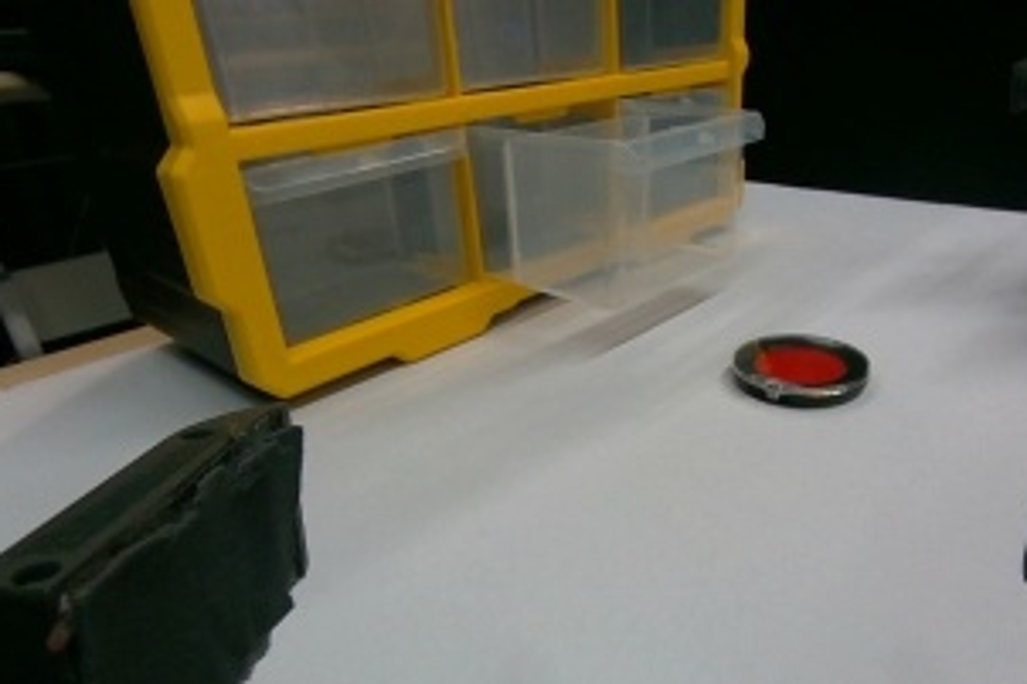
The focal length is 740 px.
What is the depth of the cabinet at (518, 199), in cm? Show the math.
True size ≈ 27.6 cm
Edge pixels: (161, 199), (736, 199)
Apparent size = 736 - 161 = 575 px
Depth = focal length · true size / apparent size = 740 · 27.6 / 575 = 35.5 cm
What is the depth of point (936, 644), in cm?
19.9
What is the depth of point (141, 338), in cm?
43.4
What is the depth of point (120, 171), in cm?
32.8
